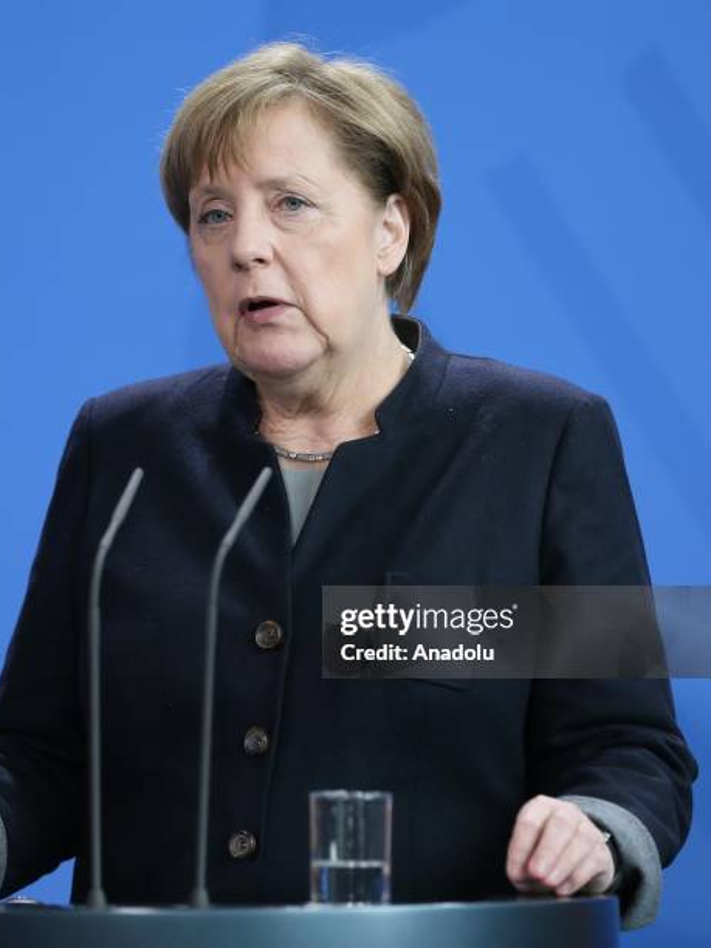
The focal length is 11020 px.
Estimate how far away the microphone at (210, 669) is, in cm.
729.0
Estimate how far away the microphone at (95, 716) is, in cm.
729.8
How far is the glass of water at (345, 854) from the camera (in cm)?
728.7
